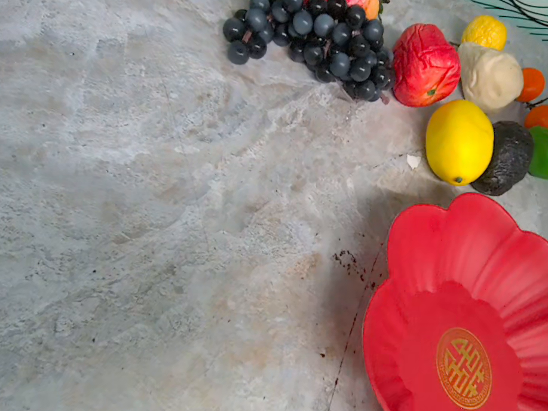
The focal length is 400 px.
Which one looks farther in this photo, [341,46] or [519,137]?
[519,137]

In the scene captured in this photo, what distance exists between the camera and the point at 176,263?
0.895ft

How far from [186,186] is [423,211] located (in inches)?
7.00

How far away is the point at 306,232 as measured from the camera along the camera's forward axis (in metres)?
0.32

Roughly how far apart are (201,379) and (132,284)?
68 mm

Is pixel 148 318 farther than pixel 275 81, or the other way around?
pixel 275 81

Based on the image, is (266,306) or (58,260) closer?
(58,260)

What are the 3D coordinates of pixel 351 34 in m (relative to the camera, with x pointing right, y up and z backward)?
(0.070, 0.141, -0.350)

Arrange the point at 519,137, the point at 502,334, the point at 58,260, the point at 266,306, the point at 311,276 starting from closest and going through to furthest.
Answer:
the point at 58,260, the point at 266,306, the point at 311,276, the point at 502,334, the point at 519,137

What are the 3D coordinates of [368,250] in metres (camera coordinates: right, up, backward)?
(0.080, -0.036, -0.329)

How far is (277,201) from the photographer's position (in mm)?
317

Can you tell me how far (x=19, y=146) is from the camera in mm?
270

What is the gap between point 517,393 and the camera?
12.68 inches

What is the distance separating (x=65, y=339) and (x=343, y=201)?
21.3 centimetres

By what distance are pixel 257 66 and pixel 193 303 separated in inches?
8.00

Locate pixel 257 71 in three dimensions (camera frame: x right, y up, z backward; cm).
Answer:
(-1.2, 11.0, -36.2)

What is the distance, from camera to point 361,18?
1.133 ft

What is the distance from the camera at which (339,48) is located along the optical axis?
0.36 m

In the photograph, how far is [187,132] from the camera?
31.4 centimetres

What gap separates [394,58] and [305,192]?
178 mm

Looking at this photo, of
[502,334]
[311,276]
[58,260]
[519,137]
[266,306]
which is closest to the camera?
[58,260]

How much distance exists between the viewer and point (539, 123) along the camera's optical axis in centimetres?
46.2

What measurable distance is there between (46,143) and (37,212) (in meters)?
0.04
